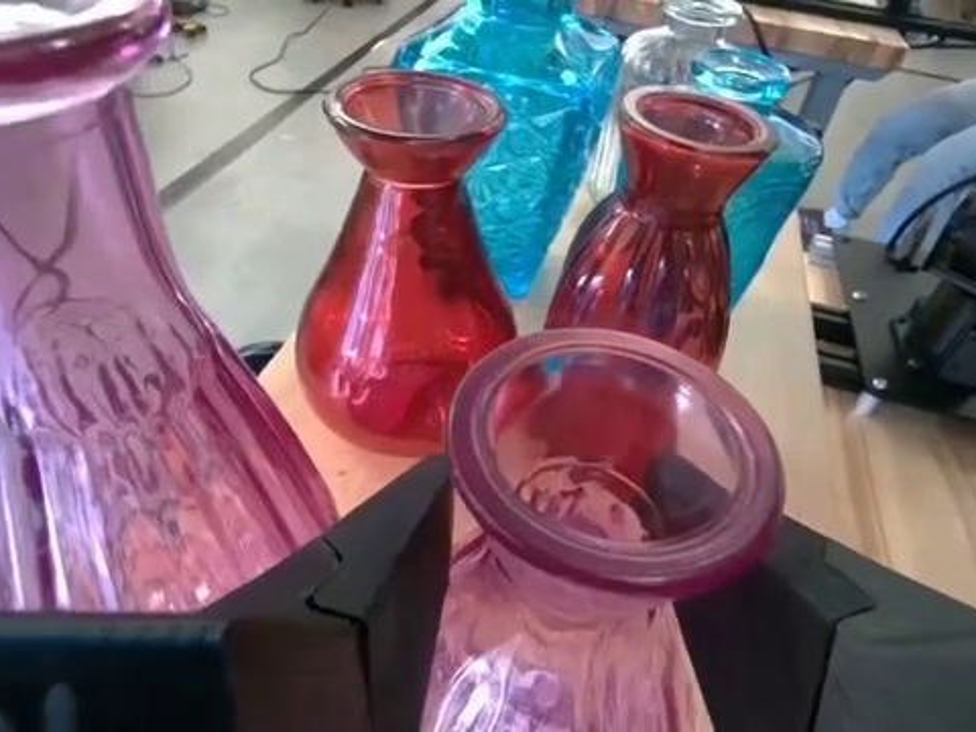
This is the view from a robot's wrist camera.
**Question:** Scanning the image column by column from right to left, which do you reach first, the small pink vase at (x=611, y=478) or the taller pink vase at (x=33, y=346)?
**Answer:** the small pink vase

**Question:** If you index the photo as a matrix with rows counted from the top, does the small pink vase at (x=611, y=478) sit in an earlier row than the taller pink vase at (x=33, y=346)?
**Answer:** no

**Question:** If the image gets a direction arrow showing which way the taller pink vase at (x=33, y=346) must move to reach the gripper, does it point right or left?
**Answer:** right

